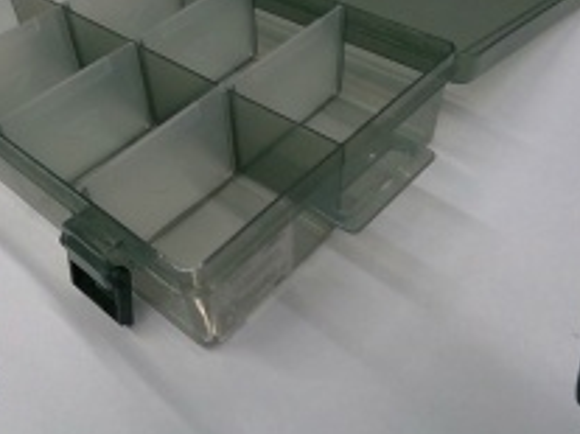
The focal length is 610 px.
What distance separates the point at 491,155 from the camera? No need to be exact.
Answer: About 0.24 meters
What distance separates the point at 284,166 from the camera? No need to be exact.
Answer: About 0.21 meters
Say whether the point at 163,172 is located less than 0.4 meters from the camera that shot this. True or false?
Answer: True
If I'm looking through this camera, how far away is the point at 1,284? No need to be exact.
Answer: About 0.20 meters
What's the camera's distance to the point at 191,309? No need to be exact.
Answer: About 0.16 meters
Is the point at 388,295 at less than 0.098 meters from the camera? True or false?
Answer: False
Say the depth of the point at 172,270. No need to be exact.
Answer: About 0.15 meters
